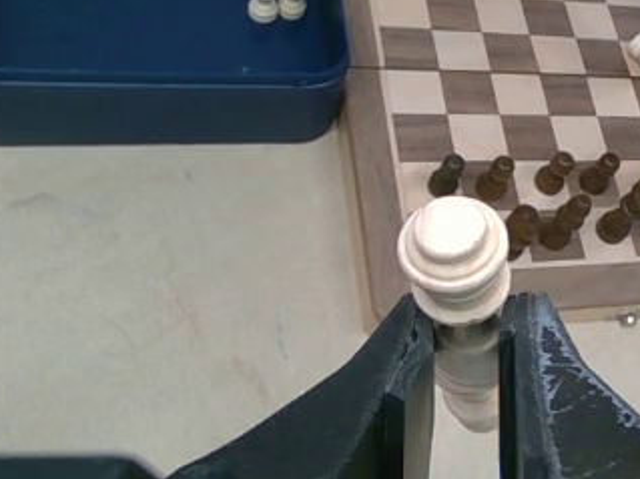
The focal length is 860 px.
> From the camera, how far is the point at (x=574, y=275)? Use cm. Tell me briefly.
Depth: 43.2 centimetres.
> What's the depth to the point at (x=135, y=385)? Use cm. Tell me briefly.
Roughly 40.7 centimetres from the viewpoint.
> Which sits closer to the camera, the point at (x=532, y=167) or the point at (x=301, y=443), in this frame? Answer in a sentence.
The closer one is the point at (x=301, y=443).
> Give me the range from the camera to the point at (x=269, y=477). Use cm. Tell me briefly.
Roughly 7.7 centimetres.
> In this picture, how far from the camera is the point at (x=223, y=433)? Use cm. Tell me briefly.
About 40.3 centimetres.
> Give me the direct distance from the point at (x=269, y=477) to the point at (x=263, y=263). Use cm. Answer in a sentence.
They're about 36.3 centimetres apart.
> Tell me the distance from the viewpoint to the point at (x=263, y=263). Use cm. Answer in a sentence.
It's about 43.9 centimetres away.
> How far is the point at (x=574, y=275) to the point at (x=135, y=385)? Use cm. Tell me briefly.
Just about 21.2 centimetres.
